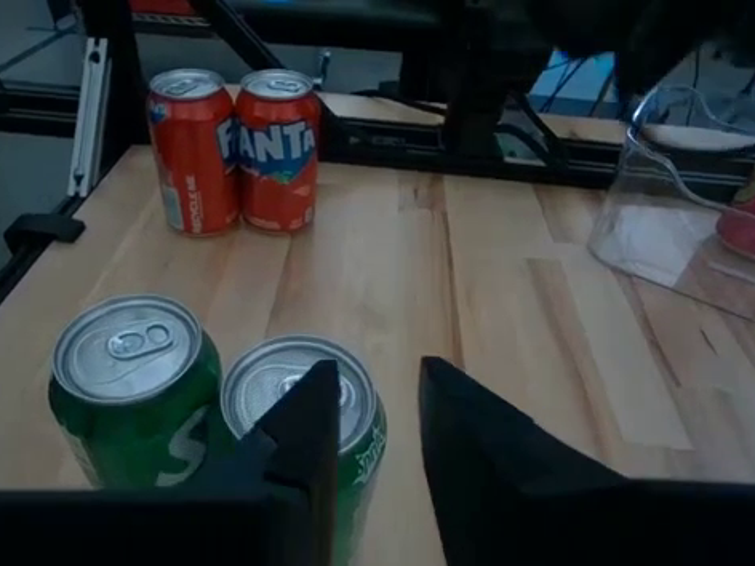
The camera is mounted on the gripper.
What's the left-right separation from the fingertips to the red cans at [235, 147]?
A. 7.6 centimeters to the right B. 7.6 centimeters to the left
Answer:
B. 7.6 centimeters to the left
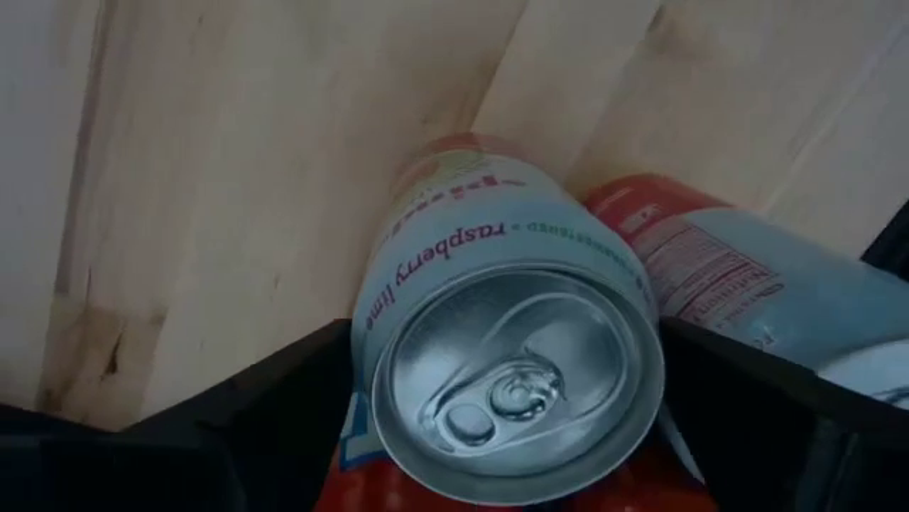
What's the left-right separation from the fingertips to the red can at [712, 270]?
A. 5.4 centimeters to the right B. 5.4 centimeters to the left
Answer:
A. 5.4 centimeters to the right
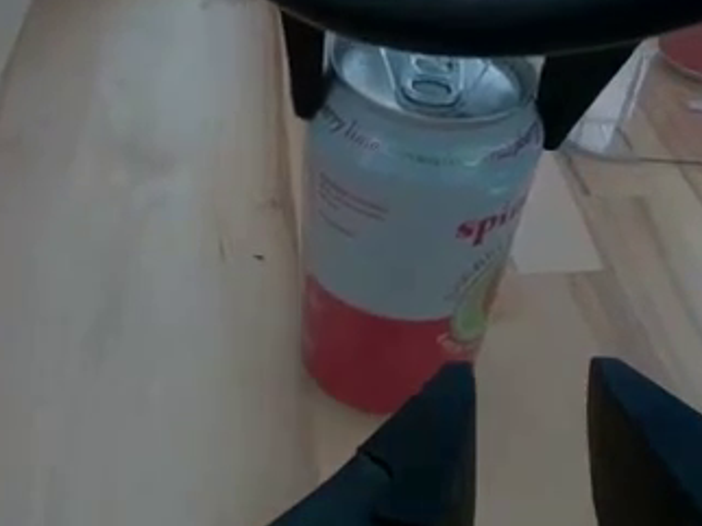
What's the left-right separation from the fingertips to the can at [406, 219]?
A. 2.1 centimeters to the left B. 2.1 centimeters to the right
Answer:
A. 2.1 centimeters to the left
